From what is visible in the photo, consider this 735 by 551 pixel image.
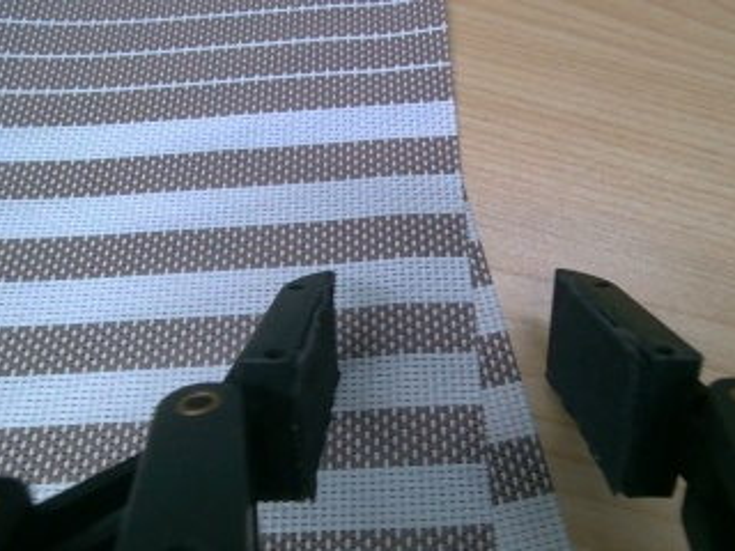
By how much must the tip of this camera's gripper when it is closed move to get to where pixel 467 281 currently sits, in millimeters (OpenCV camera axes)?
(7, -5, 5)

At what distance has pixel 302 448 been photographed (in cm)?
6.9

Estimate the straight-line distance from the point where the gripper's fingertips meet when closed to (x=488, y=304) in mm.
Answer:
12

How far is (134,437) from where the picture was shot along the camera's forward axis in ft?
0.363

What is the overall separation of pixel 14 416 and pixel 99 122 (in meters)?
0.080

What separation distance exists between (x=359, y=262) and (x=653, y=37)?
0.108m

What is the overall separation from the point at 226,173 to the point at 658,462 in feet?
0.379

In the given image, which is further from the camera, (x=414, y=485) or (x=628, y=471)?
(x=414, y=485)

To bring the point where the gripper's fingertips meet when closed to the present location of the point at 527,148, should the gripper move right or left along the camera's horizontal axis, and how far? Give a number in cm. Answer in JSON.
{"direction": "right", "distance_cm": 2.6}

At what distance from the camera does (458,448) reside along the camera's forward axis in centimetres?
10.3

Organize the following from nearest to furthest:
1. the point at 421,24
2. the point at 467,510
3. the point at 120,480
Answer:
the point at 120,480, the point at 467,510, the point at 421,24

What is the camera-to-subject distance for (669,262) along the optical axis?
11.4 centimetres

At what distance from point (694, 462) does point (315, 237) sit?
0.294ft

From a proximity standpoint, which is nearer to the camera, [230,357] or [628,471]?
[628,471]

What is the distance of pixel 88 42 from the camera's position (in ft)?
0.511

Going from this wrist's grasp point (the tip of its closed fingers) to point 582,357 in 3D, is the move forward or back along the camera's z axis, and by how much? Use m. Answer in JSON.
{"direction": "back", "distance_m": 0.033}

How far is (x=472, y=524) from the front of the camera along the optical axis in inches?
3.82

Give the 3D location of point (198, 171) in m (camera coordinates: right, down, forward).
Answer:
(-0.044, -0.028, 0.135)

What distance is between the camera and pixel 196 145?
0.138 metres

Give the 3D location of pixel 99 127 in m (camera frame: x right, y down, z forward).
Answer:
(-0.074, -0.041, 0.144)

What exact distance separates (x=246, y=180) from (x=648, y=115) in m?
0.109

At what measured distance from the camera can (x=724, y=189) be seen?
119 millimetres

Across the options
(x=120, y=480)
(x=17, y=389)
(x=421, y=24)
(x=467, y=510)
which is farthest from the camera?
(x=421, y=24)

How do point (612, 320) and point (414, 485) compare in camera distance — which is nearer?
point (612, 320)

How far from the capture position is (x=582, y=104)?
132mm

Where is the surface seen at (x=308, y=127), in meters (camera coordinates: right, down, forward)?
(-0.016, -0.040, 0.137)
